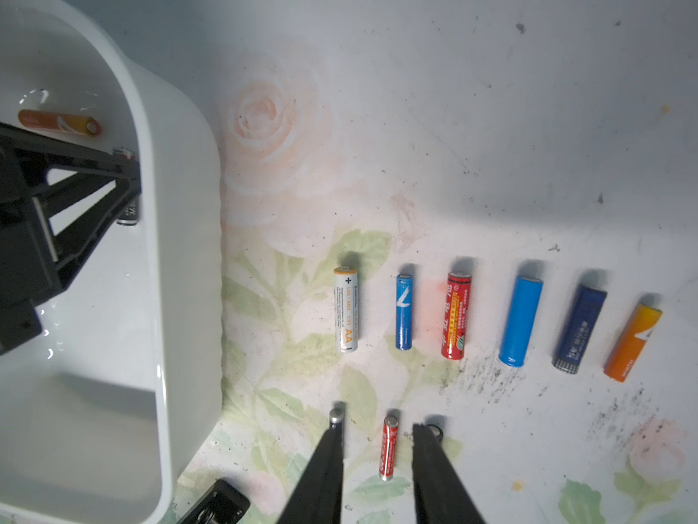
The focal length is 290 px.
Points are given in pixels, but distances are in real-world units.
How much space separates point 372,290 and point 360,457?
11.8cm

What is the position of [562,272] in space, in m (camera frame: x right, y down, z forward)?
(0.123, 0.006, 0.160)

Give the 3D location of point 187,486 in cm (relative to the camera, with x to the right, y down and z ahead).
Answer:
(-13.1, 17.1, 24.5)

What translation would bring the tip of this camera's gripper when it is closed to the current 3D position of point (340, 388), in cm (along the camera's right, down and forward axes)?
(-1.2, 2.8, 10.8)

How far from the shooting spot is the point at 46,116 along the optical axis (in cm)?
18.8

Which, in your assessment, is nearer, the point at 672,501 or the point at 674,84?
the point at 674,84

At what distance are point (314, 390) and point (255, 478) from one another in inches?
3.60

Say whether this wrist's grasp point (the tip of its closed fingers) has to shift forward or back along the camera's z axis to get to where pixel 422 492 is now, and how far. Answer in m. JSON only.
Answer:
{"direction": "back", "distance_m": 0.023}

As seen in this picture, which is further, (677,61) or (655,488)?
(655,488)

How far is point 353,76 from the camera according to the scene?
0.535ft

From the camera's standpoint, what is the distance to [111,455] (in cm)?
21.1

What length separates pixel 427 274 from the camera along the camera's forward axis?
0.17 meters

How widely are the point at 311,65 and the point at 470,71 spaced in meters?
0.09

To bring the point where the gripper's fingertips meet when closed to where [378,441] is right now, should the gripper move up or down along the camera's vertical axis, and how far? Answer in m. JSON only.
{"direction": "down", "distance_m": 0.066}

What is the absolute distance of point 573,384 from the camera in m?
0.17

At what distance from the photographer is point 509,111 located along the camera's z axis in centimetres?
15.1

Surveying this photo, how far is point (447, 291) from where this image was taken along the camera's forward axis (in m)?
0.17

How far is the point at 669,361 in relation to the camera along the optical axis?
0.16 m

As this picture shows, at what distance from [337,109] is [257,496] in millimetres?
269

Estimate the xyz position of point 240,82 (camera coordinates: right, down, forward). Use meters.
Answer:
(-0.061, -0.095, 0.175)

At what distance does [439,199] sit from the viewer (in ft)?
0.55

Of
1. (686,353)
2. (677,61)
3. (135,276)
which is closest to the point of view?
(677,61)

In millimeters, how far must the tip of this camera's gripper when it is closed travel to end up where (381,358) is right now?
99

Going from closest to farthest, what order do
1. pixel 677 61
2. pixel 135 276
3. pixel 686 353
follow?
1. pixel 677 61
2. pixel 686 353
3. pixel 135 276

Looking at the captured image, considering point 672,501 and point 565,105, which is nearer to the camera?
point 565,105

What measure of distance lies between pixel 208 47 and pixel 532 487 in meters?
0.33

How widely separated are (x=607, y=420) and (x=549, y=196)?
13.8cm
